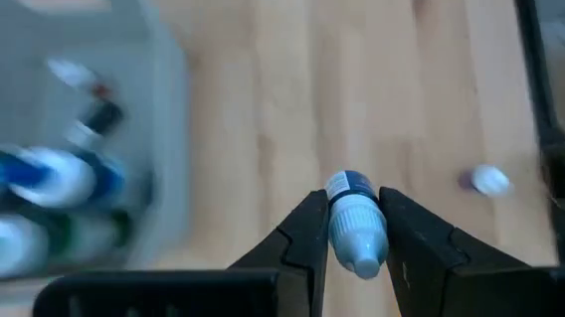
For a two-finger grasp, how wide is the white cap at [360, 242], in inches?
0.6 in
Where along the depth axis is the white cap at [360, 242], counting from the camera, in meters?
0.078 m
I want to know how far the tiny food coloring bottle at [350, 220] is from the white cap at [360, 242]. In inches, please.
0.3 in
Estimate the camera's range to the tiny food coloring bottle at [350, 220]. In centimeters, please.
8.4 cm
